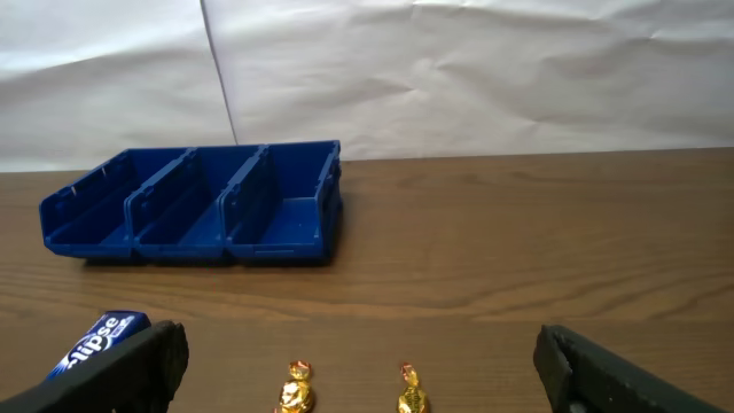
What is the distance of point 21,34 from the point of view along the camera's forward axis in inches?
21.70

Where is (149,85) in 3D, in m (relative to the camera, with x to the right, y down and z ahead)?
(-0.329, -0.190, 0.570)

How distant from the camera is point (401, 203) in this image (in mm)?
478

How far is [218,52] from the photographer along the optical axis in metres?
0.534

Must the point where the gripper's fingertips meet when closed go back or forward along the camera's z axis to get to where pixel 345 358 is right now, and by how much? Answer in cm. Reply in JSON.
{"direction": "forward", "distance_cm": 18.6}

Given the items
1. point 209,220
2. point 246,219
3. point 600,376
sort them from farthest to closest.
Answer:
point 209,220
point 246,219
point 600,376

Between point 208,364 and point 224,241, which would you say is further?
point 224,241

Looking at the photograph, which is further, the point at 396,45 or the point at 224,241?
the point at 396,45

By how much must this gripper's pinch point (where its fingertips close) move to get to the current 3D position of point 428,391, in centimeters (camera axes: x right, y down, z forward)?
(4.3, 9.5, 15.8)

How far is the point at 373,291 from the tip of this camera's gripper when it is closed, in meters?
0.250

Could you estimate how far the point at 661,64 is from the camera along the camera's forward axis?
19.75 inches

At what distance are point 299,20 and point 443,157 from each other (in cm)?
28.7

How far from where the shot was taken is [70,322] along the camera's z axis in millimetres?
339

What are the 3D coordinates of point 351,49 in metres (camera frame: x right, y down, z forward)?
(-0.019, -0.222, 0.518)

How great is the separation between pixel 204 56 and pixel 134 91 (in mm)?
135

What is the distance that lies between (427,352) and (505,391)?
0.059 m

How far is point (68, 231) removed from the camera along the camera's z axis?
0.397 m

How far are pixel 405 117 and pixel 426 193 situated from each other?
13.5 cm

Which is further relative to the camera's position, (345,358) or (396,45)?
(396,45)

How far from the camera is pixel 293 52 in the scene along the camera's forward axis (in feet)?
1.727

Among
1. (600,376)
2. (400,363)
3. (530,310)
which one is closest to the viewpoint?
(600,376)

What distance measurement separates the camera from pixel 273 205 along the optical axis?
0.462m

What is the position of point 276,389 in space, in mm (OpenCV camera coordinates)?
(-63, 128, 266)

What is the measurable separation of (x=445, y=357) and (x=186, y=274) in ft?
0.882

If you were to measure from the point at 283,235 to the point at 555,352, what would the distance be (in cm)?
36.2

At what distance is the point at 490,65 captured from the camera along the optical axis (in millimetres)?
516

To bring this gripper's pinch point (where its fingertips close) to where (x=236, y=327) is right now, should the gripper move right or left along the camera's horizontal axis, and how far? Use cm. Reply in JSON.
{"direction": "left", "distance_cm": 11.0}
